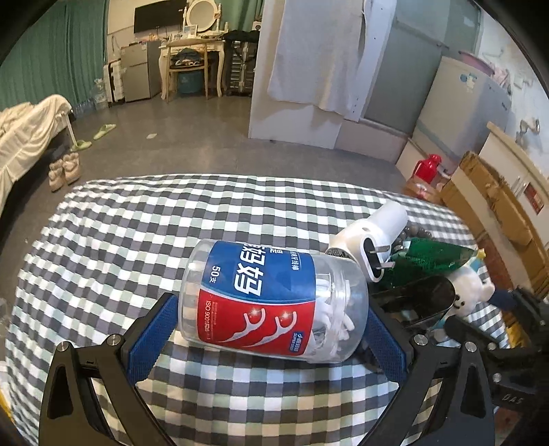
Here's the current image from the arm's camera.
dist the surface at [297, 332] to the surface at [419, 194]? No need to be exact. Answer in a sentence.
As the crow flies, the surface at [297, 332] to the surface at [419, 194] is 42 inches.
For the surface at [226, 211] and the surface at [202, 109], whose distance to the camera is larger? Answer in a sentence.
Seen from the camera, of the surface at [226, 211] and the surface at [202, 109] the further one is the surface at [202, 109].
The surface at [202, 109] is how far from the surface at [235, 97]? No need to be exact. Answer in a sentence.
The straight-line distance between the surface at [235, 97] and the surface at [202, 109] is 21 inches.
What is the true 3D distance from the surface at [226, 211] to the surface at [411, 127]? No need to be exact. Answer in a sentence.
The straight-line distance between the surface at [226, 211] and the surface at [411, 127] is 69 inches.
